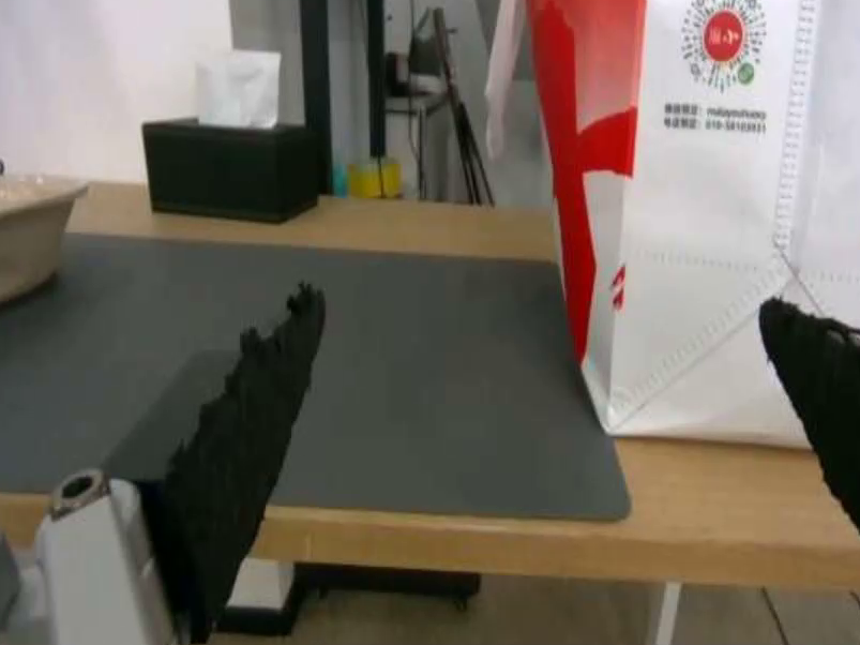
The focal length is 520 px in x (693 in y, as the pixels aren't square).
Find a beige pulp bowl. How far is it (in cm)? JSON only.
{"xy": [14, 229], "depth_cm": 45.5}
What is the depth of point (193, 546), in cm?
7.6
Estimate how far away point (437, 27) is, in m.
2.620
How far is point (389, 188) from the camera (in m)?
1.165
